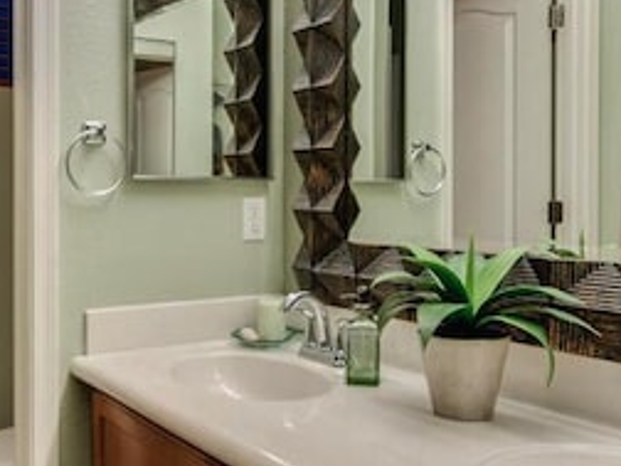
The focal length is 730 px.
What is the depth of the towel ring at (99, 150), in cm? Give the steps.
Edge pixels: (93, 119), (93, 201)
Real size: about 18.4 cm
Size in pixels = 201 - 119 = 82 px
Distance from the camera = focal length * real size / size in pixels = 730 * 18.4 / 82 = 163.8 cm
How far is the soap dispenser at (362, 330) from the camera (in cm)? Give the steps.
Edge pixels: (361, 287), (358, 386)
Real size: about 19.2 cm
Size in pixels = sqrt((361 - 358)^2 + (386 - 287)^2) = 99 px
Distance from the camera = focal length * real size / size in pixels = 730 * 19.2 / 99 = 141.6 cm
